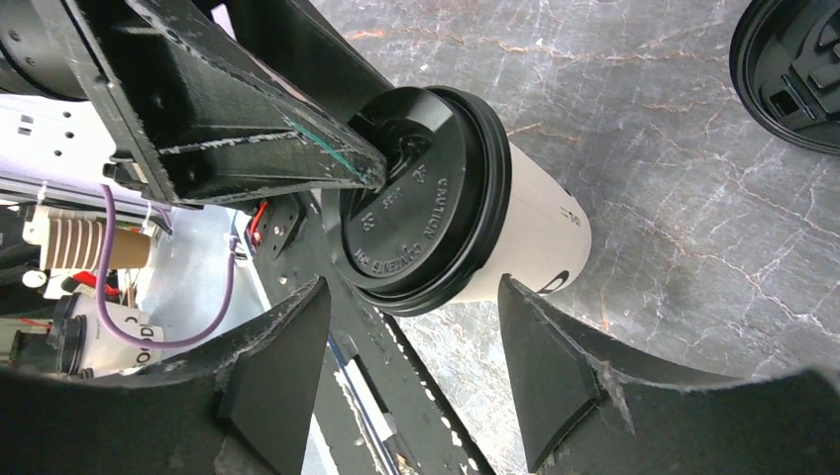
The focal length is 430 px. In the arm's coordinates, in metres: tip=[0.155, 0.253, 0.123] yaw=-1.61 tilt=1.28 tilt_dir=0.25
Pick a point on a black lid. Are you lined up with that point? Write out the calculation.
Black lid: at (412, 232)
Spot straight below the gripper: (414, 287)
Offset right in the image ~ 0.001 m
Offset up in the image ~ 0.019 m
Image right, in the arm's axes = (cos(yaw), sin(yaw)) = (cos(-1.61), sin(-1.61)) = (-0.039, -0.999)
Image up, in the arm's axes = (-sin(yaw), cos(yaw)) = (0.999, -0.039)
Move = offset right * image right + offset up * image up = 0.001 * (-0.039, -0.999) + 0.019 * (0.999, -0.039) = (0.019, -0.002) m
Target = tip + move = (0.155, 0.253) + (0.019, -0.002) = (0.174, 0.251) m
Length of the move = sqrt(0.019**2 + (-0.002)**2) = 0.019 m
Lined up (within 0.02 m)? 0.019 < 0.02, so yes
